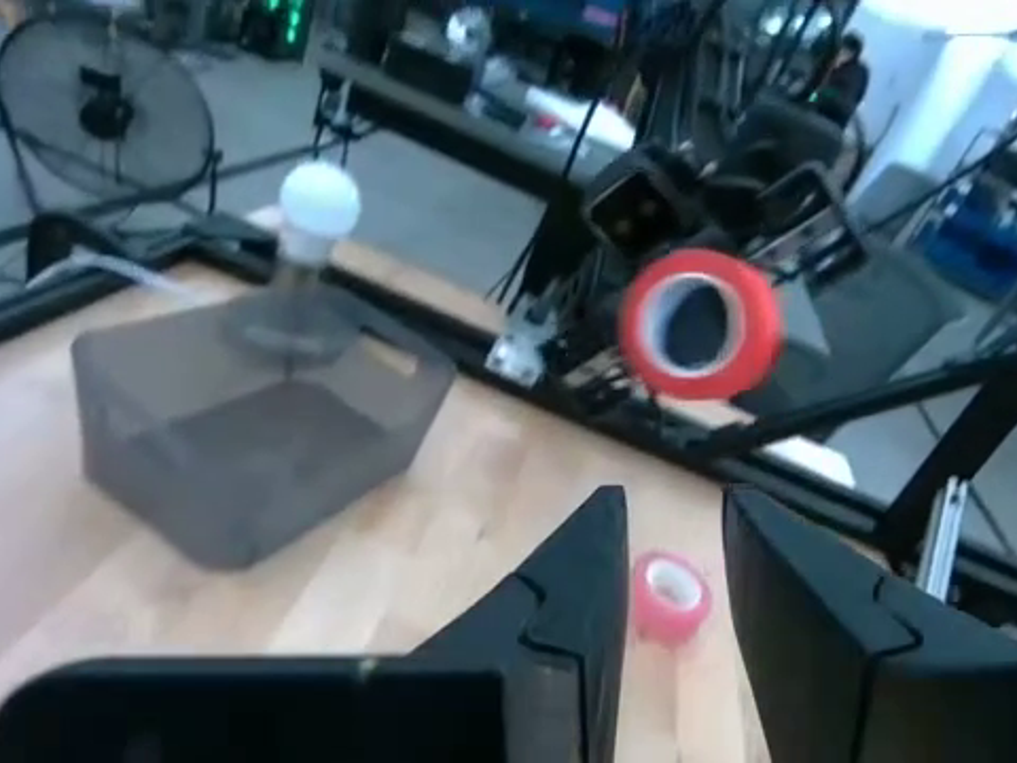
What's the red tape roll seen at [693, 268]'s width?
about 65 millimeters

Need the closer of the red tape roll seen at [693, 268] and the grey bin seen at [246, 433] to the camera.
the red tape roll

